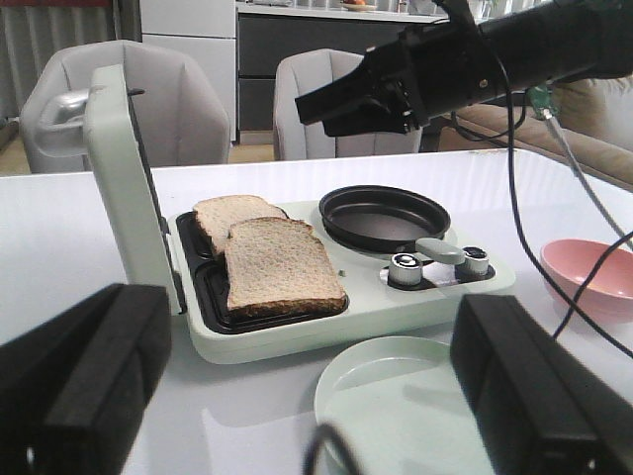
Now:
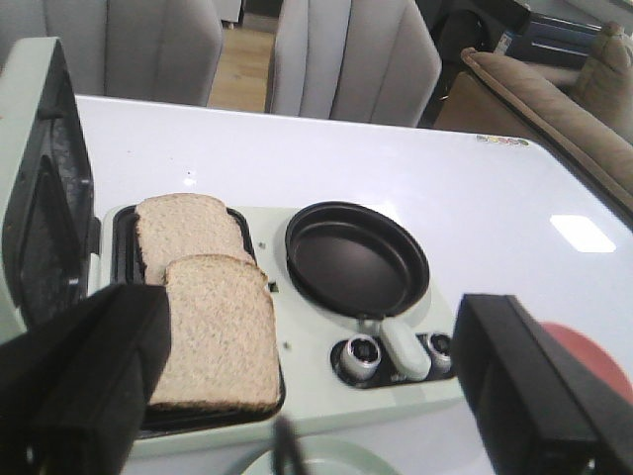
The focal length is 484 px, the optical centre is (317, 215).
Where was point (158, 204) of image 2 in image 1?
[210, 203]
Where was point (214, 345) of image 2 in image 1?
[281, 271]
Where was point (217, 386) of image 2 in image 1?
[291, 292]
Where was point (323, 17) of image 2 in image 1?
hidden
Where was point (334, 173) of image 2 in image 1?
hidden
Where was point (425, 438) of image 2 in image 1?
hidden
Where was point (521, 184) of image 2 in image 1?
[518, 175]
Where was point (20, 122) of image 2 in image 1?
[119, 86]
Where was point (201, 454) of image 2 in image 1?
[287, 370]
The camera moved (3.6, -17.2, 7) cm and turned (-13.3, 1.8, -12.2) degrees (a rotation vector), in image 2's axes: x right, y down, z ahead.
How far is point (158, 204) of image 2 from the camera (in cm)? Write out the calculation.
Same point in image 1: (210, 203)
Lens distortion: small
Corrected for the turn = (210, 203) rotated by (13.3, -1.8, 12.2) degrees = (207, 63)
Parallax in y = 63 - 204 = -141 px
Pixels from centre = 63 - 215 = -152 px
Depth = (focal length * move down - pixels from centre * move ahead) / parallax = (484 * (-17.2) - (-152) * 7) / (-141) = (-8324.8 - (-1064)) / (-141) = -7260.8 / (-141) = 51.5 cm
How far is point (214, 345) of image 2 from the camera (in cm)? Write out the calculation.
Same point in image 1: (281, 271)
Lens distortion: small
Corrected for the turn = (281, 271) rotated by (13.3, -1.8, 12.2) degrees = (267, 148)
Parallax in y = 148 - 345 = -197 px
Pixels from centre = 148 - 215 = -67 px
Depth = (focal length * move down - pixels from centre * move ahead) / parallax = (484 * (-17.2) - (-67) * 7) / (-197) = (-8324.8 - (-469)) / (-197) = -7855.8 / (-197) = 39.9 cm
